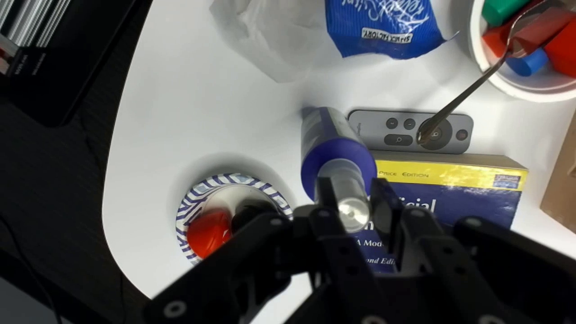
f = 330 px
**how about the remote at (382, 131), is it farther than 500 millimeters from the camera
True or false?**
False

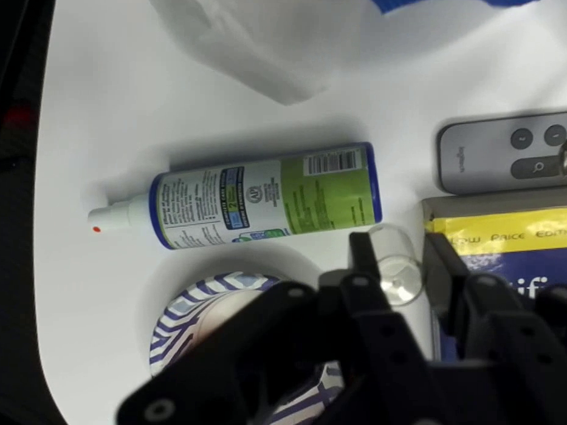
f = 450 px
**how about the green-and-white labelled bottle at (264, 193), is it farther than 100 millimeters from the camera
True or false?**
True

